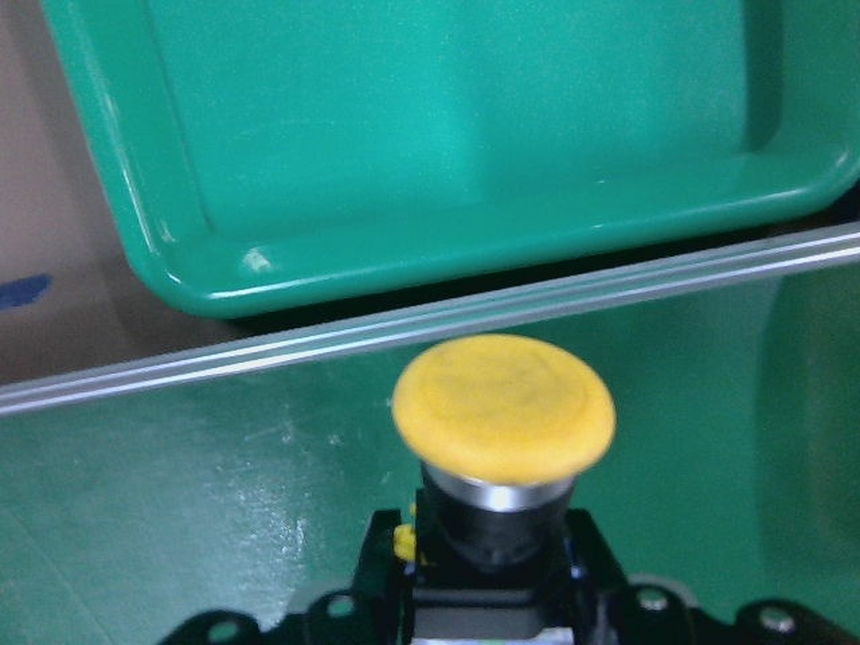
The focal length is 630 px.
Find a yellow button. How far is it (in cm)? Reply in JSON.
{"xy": [497, 409], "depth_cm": 12.2}
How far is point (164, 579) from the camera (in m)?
0.198
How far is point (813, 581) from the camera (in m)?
0.200
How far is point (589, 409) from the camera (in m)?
0.123
